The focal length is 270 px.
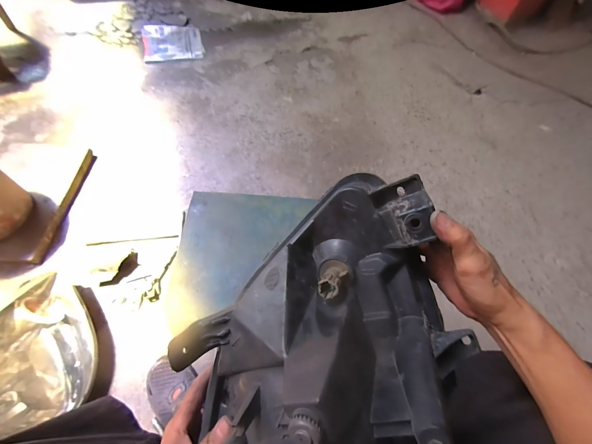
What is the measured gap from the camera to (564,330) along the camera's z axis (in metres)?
0.746

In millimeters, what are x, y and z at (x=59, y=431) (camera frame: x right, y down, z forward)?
(-307, 272, 346)

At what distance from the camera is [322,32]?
1.504m

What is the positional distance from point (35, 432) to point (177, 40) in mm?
1675

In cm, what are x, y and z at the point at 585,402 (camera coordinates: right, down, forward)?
(23.9, 14.9, 22.0)

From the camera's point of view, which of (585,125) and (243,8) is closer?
(585,125)

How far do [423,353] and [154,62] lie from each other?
1.630m

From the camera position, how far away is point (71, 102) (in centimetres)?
118.5

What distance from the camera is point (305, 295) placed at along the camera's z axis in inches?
11.24

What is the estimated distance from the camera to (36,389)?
55.6 cm

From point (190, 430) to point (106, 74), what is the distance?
5.073 ft

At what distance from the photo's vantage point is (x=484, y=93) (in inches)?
49.36

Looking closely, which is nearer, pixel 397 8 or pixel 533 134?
pixel 533 134

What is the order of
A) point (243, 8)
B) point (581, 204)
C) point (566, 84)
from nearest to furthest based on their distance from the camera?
point (581, 204), point (566, 84), point (243, 8)

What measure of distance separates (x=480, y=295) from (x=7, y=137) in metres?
1.582

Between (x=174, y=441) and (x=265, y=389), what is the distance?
0.120 meters

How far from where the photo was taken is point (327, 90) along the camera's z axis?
125.6 centimetres

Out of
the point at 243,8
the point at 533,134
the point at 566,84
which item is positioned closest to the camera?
the point at 533,134

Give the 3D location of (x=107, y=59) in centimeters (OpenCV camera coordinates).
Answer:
(-92.6, -79.8, 131.0)

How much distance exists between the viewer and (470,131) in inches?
44.01

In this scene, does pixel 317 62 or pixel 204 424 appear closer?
pixel 204 424

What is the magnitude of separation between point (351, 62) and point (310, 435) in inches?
61.12

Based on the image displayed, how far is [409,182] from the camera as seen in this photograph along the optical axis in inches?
11.55
